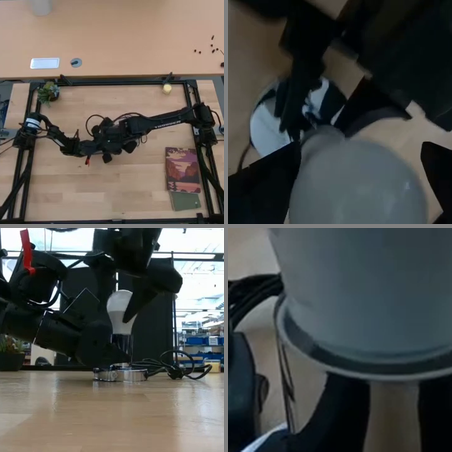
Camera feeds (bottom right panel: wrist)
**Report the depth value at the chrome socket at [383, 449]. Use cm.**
about 8.0cm

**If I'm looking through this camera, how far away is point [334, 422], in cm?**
about 7.9cm

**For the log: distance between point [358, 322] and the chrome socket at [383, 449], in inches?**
about 0.9in

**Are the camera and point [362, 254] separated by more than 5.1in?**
no

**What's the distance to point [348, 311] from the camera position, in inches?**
about 2.8in

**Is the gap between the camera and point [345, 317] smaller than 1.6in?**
no

